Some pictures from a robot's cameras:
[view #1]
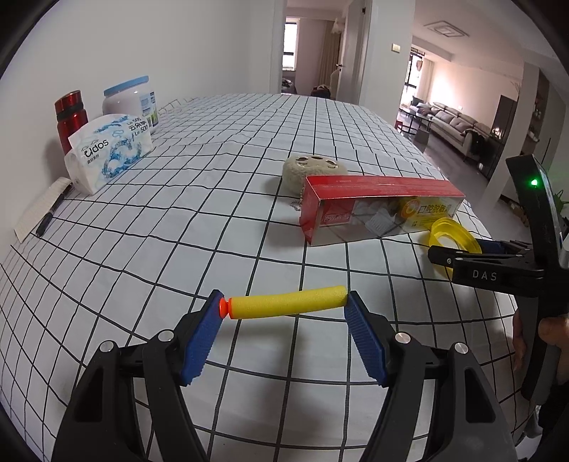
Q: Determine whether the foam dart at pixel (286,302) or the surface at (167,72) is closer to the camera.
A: foam dart at pixel (286,302)
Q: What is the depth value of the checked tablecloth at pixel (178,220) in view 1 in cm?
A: 21.3
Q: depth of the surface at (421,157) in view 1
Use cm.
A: 42.7
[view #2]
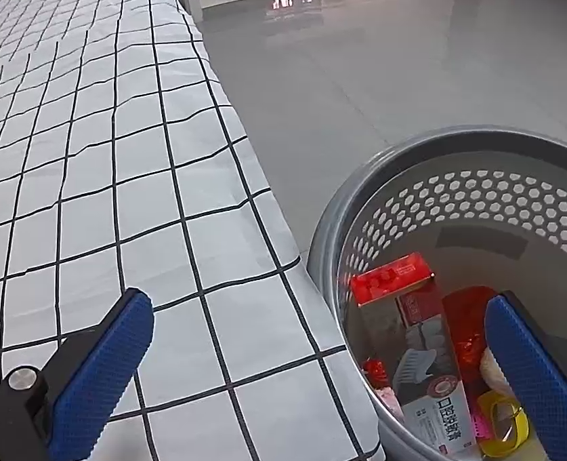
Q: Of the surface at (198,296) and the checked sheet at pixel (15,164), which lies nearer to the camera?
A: surface at (198,296)
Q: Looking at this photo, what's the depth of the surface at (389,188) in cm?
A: 28.2
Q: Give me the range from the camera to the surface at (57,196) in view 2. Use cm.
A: 24.4
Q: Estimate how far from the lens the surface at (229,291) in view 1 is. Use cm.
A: 16.1
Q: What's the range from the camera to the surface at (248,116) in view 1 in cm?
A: 51.5
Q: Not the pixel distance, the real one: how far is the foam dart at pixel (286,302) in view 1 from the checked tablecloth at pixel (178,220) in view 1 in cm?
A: 16.2
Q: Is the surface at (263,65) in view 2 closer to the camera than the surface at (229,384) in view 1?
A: No.
